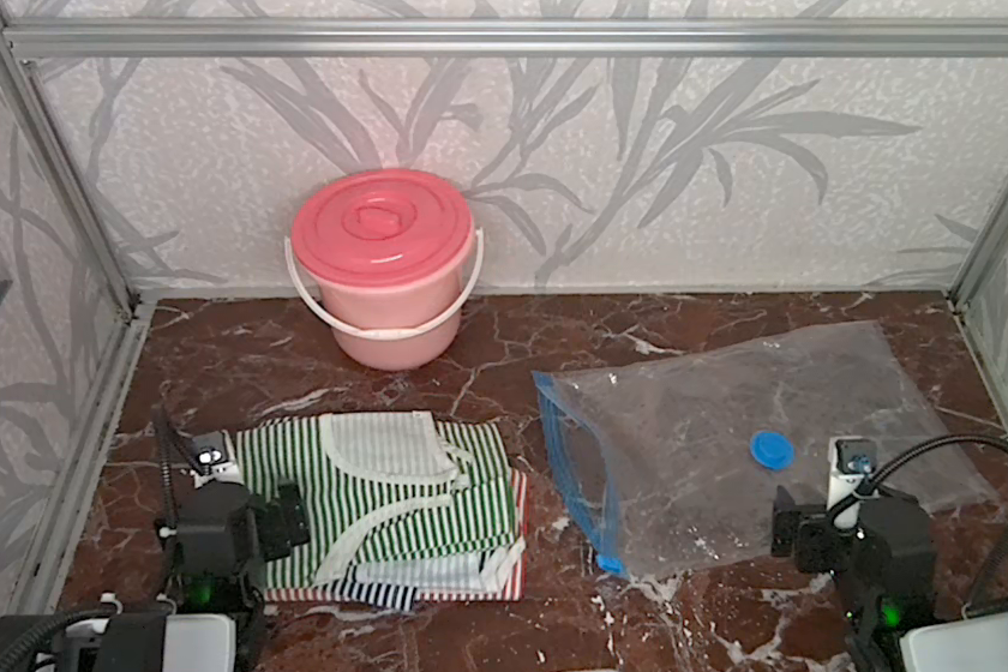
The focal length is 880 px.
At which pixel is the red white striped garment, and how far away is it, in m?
(521, 491), 1.020 m
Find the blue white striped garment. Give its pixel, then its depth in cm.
(390, 586), 92.0 cm
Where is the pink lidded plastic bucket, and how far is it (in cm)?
(388, 261), 101.0 cm
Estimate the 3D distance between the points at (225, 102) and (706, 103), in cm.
57.0
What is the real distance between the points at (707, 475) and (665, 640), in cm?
21.7
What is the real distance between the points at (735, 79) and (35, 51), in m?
0.780
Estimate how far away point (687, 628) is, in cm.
92.2
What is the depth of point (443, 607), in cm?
93.8
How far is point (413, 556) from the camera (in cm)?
92.3
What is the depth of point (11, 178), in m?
1.020
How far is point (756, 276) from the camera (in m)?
1.269
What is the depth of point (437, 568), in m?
0.933
